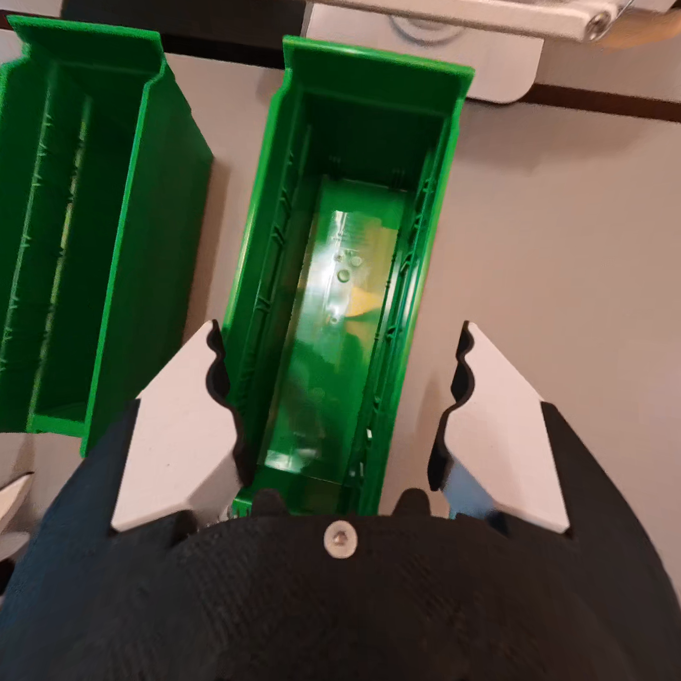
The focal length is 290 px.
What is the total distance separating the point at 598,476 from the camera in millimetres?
64

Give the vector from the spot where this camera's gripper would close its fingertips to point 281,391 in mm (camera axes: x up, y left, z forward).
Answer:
(-59, 52, 99)

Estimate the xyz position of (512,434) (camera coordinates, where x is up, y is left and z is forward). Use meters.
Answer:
(-0.024, -0.044, 0.073)

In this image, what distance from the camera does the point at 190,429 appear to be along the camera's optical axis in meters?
0.074

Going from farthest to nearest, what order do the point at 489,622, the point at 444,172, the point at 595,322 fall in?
the point at 595,322
the point at 444,172
the point at 489,622

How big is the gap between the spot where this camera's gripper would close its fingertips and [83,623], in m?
0.129

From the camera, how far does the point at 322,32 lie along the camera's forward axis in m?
0.285

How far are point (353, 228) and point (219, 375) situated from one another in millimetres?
199

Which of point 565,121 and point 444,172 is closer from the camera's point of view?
point 444,172

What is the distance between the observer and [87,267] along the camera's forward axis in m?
0.257

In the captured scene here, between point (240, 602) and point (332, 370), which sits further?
point (332, 370)

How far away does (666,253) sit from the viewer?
267 mm

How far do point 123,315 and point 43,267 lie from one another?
10.0 cm

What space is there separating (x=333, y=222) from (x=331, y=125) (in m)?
0.071

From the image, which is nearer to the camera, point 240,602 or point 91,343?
point 240,602

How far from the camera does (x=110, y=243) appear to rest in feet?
0.907

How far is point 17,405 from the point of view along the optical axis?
0.224m

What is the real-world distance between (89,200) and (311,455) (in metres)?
0.296

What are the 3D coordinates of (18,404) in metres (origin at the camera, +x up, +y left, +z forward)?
(-0.050, 0.252, 0.224)

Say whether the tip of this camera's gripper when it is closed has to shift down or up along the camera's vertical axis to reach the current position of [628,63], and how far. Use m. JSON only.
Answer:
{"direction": "up", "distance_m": 0.252}

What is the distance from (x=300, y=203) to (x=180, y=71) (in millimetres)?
230

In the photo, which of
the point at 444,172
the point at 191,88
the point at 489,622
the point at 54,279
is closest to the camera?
the point at 489,622

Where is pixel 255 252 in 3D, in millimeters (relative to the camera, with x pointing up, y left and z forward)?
(50, 48, 163)

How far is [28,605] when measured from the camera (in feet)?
0.148

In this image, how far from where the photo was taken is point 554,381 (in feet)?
0.878

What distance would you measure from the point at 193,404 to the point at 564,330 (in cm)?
31.6

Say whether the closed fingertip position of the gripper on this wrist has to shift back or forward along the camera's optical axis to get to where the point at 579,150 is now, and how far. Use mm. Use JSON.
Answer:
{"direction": "forward", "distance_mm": 122}
